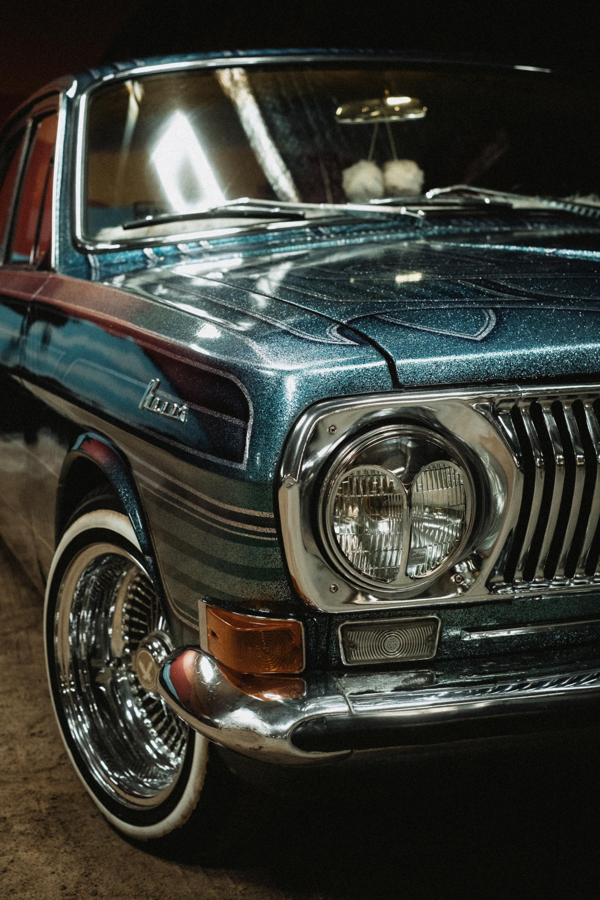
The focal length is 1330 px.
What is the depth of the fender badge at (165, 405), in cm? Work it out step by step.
Edge pixels: (143, 395), (188, 409)
Real size ~ 6.0 cm
Apparent size = sqrt((188 - 143)**2 + (409 - 395)**2) = 47 px
Distance = focal length * real size / apparent size = 1330 * 6.0 / 47 = 169.8 cm
